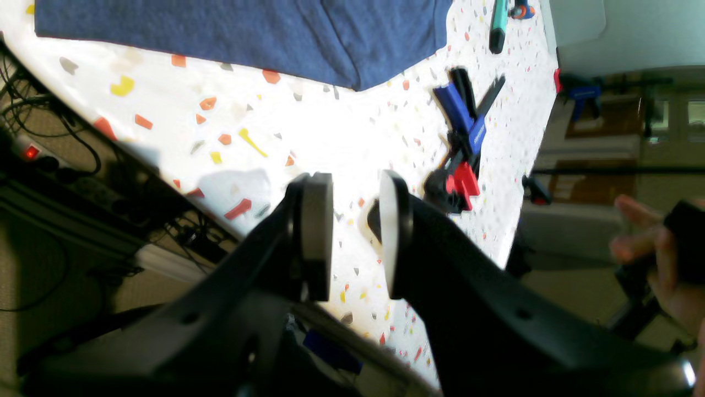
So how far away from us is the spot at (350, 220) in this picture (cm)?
30.7
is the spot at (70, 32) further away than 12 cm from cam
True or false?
true
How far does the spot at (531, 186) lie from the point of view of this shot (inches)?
25.2
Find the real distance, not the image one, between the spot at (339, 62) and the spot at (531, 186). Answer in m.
0.544
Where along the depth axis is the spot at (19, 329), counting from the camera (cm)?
71.0
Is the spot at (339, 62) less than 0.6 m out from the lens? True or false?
true
